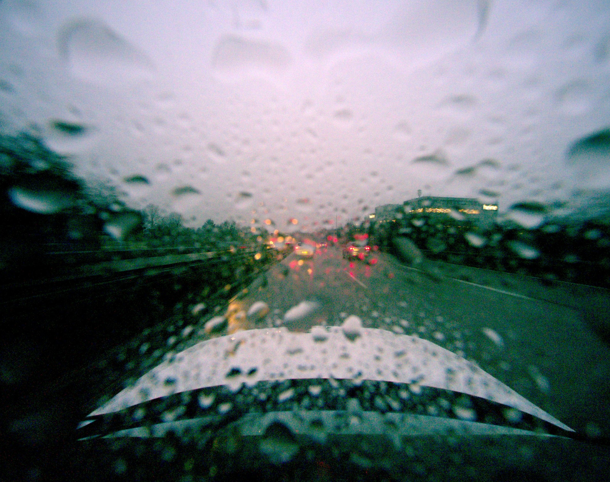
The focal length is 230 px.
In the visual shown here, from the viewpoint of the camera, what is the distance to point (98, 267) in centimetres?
417

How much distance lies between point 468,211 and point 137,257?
29.6 m

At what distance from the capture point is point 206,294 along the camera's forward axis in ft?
20.6

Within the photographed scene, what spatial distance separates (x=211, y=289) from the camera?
6971mm

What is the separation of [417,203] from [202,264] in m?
27.3

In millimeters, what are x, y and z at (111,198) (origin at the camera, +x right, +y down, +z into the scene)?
(-22220, -4498, 25621)

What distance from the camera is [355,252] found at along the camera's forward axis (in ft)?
58.6

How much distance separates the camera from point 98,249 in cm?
407

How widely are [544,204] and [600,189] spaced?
101 ft

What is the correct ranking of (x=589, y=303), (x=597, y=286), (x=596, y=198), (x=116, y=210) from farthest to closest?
(x=116, y=210) → (x=596, y=198) → (x=597, y=286) → (x=589, y=303)

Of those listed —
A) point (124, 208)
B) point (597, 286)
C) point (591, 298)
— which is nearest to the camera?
point (591, 298)

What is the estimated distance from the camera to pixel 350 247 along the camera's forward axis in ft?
58.6

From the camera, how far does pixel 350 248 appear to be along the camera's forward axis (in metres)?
17.8

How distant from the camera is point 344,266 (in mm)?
17858

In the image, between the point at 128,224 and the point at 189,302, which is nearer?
the point at 189,302

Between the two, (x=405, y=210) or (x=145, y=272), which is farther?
(x=405, y=210)

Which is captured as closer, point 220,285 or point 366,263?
point 220,285

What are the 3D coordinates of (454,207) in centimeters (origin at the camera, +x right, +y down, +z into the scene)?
(1579, -348, 2485)

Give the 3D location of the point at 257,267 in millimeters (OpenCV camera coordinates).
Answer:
(-2814, 1527, 12451)

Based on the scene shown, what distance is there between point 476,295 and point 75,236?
88.9 feet

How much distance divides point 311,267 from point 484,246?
570 inches

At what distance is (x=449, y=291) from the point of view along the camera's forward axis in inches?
264

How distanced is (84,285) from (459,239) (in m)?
23.6
